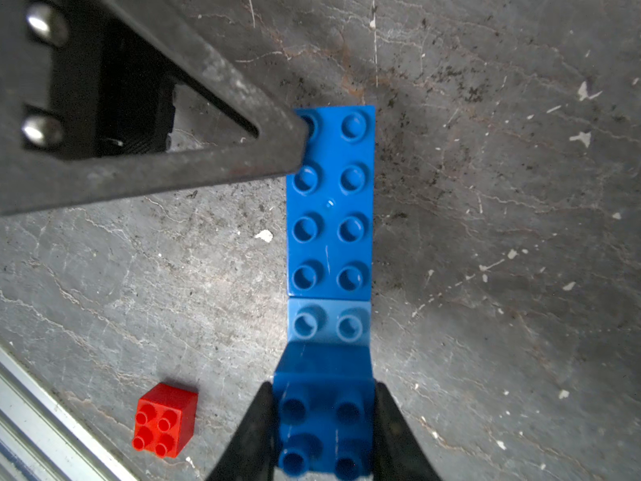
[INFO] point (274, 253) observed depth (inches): 7.2
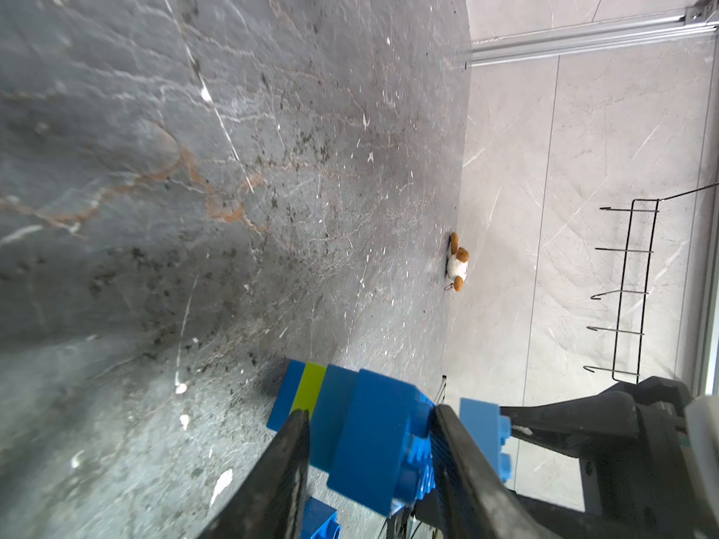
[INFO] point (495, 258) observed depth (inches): 27.5
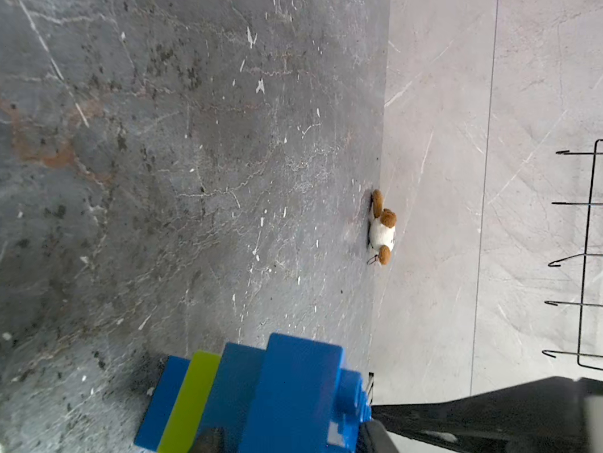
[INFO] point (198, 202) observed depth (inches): 6.5
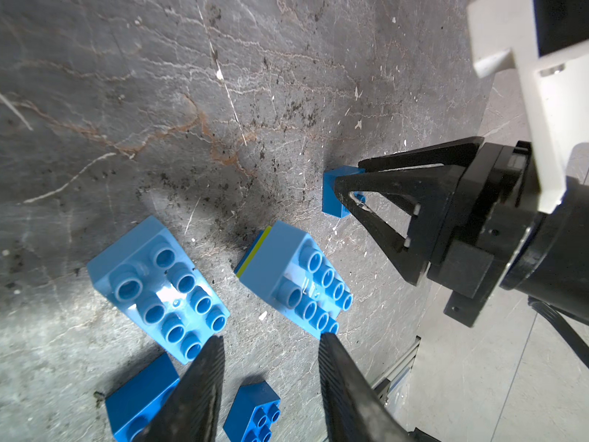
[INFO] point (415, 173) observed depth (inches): 5.6
